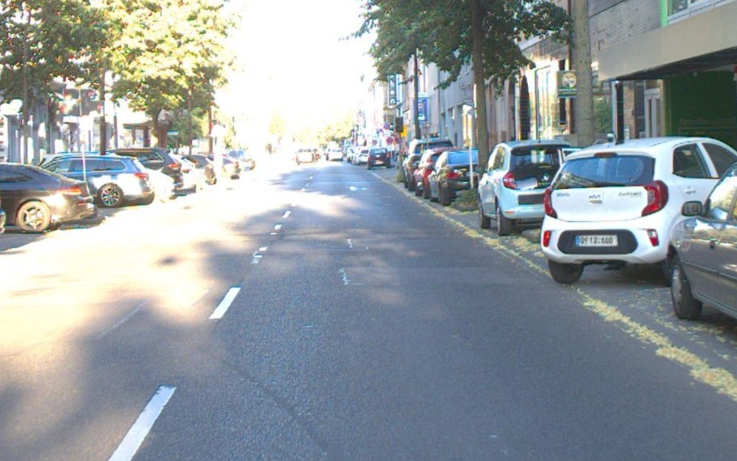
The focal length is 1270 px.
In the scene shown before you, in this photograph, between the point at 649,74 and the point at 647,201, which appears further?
the point at 649,74

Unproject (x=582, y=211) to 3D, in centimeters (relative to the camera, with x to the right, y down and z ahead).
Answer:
(233, -20, 1377)

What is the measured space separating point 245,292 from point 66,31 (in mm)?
17619

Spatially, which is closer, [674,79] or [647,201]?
[647,201]

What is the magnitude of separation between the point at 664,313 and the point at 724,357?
7.49 feet

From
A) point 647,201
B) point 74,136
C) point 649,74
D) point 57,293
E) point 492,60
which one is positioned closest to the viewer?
point 647,201

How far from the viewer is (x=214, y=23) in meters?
49.3

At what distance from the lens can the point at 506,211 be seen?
21196mm

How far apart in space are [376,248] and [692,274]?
8.92m

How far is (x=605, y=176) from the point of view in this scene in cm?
1495

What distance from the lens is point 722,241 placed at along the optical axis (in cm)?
975

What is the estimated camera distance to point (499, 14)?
3171 centimetres

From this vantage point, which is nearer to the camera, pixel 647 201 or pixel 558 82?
pixel 647 201

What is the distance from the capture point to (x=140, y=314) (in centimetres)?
1220

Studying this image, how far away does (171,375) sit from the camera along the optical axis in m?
8.69

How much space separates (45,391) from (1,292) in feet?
22.9

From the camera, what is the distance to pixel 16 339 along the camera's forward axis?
10.8 metres

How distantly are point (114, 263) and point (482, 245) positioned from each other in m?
5.90

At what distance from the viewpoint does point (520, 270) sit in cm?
1606

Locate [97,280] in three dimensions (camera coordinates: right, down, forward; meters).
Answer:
(-3.43, 0.60, 16.03)

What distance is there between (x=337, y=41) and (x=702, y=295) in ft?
65.7

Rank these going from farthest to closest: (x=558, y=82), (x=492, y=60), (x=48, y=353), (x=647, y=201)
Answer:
(x=558, y=82) → (x=492, y=60) → (x=647, y=201) → (x=48, y=353)

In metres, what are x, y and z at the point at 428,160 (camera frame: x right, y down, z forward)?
(1.85, -2.05, 38.89)
